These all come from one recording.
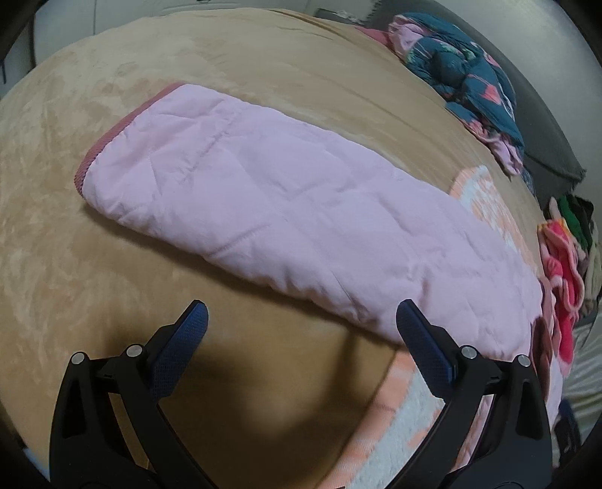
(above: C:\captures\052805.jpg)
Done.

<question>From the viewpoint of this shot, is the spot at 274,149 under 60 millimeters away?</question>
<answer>no</answer>
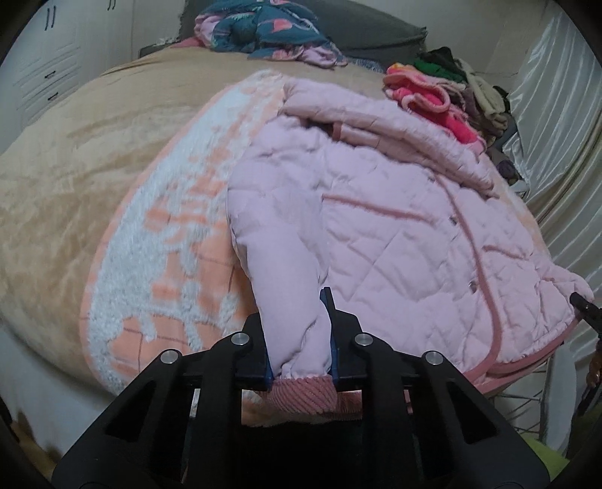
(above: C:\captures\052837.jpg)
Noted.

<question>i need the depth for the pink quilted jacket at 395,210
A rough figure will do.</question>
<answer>The pink quilted jacket at 395,210 is at a depth of 233 millimeters.</answer>
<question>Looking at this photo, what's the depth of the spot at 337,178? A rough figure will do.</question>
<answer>The spot at 337,178 is at a depth of 254 millimeters.</answer>
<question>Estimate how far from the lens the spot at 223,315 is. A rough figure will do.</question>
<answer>The depth at the spot at 223,315 is 162 millimeters.</answer>
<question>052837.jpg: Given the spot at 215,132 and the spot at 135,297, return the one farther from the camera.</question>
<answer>In terms of distance to the camera, between the spot at 215,132 and the spot at 135,297 the larger belongs to the spot at 215,132.</answer>
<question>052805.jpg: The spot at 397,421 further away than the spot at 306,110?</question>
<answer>no</answer>
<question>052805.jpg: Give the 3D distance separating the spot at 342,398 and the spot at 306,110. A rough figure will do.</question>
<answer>The direct distance between the spot at 342,398 and the spot at 306,110 works out to 278 millimeters.</answer>
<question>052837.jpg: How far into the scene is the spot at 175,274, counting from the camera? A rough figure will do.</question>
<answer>The z-distance from the camera to the spot at 175,274 is 166 millimeters.</answer>
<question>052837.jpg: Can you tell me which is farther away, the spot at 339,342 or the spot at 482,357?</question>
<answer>Measured from the camera, the farther of the spot at 339,342 and the spot at 482,357 is the spot at 482,357.</answer>
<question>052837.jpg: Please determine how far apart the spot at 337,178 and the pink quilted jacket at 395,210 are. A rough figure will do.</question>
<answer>Going straight from the spot at 337,178 to the pink quilted jacket at 395,210 covers 75 millimeters.</answer>
